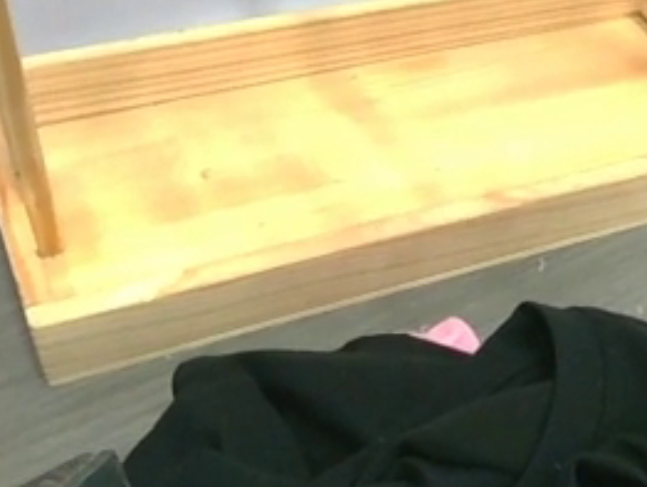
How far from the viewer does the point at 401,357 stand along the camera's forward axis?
399 millimetres

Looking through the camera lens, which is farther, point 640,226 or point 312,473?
point 640,226

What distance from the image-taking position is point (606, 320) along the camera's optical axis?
13.23 inches

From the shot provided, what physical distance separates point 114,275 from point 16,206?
0.070 meters

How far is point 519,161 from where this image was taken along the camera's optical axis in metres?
0.709

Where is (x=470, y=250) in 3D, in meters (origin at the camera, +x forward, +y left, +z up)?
(0.622, -0.095, -0.005)

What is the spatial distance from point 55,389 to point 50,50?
30.6cm

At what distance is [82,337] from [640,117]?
46.1 cm

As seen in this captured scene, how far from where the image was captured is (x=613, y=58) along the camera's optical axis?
810mm

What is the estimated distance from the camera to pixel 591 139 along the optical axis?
2.402ft

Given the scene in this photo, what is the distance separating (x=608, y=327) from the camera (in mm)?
330

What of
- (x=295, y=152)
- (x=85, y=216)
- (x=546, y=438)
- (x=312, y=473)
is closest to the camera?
(x=546, y=438)

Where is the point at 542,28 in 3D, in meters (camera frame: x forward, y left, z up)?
(0.823, -0.183, 0.178)

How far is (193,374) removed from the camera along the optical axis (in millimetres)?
445

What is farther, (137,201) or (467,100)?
(467,100)

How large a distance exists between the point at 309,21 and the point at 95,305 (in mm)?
305

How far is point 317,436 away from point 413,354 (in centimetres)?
7.9

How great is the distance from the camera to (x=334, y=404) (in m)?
0.381

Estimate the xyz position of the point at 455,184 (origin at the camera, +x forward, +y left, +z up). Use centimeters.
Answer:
(68.7, -9.4, 4.1)

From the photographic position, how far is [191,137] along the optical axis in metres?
0.708

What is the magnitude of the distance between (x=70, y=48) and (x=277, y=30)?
0.160m

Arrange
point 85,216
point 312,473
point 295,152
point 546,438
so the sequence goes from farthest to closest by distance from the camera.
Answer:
1. point 295,152
2. point 85,216
3. point 312,473
4. point 546,438
